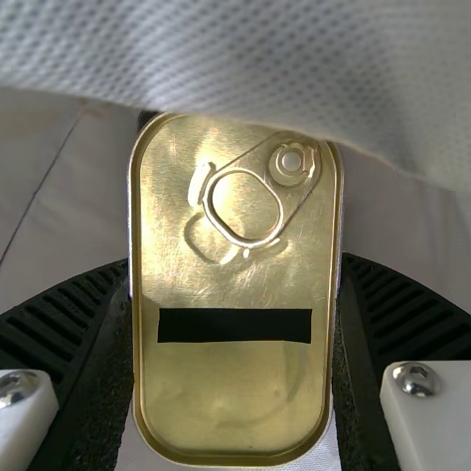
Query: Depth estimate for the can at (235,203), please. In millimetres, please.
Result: 98 mm
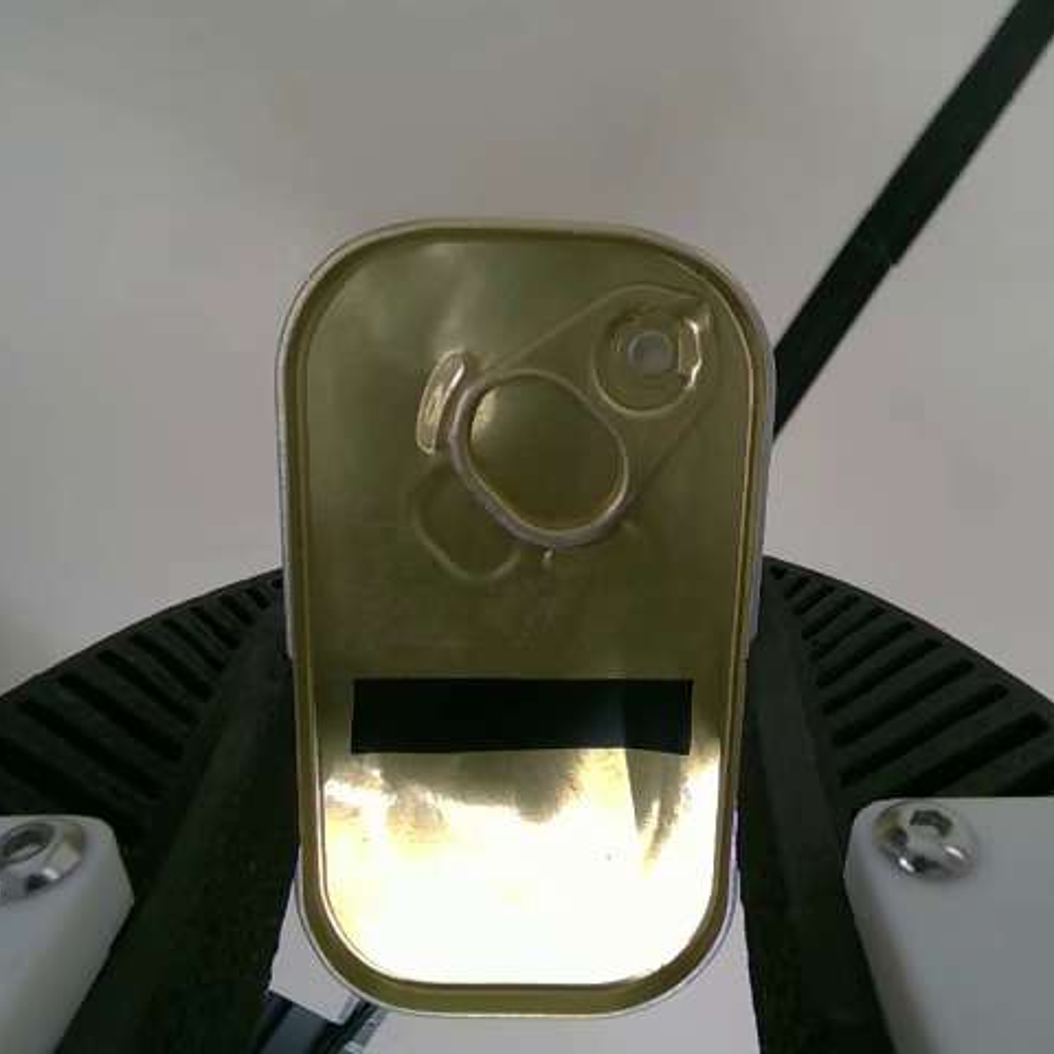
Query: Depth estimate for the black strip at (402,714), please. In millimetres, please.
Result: 100 mm
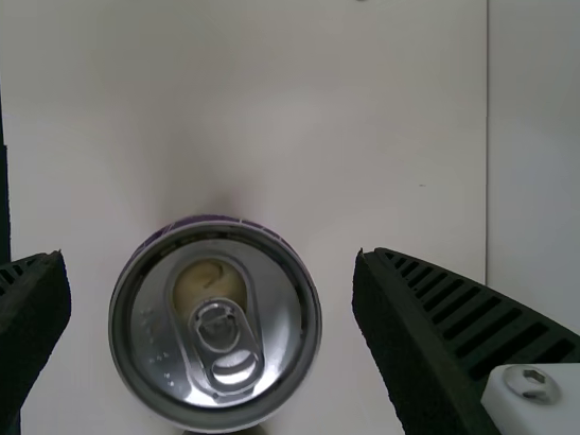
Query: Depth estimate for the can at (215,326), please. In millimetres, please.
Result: 106 mm
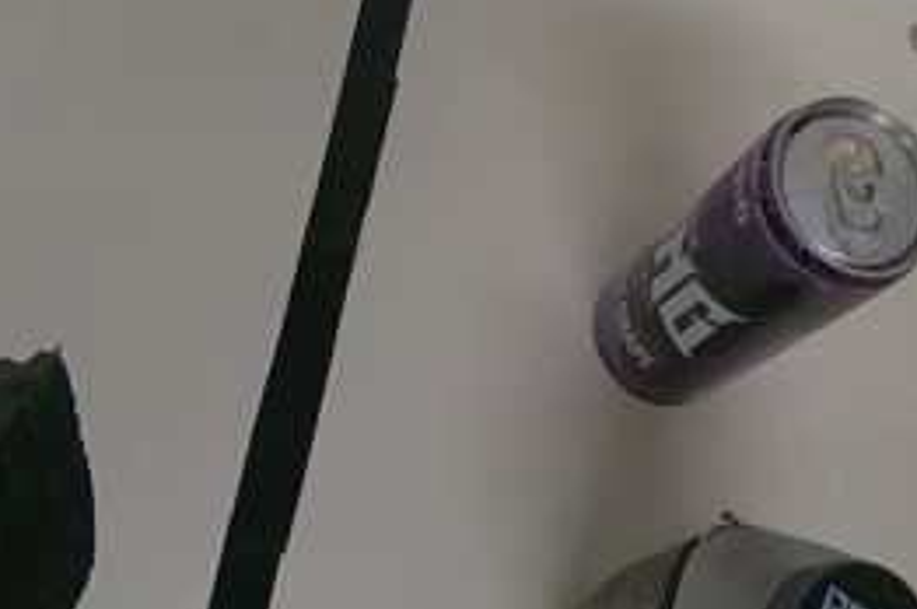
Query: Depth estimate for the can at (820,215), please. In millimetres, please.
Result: 380 mm
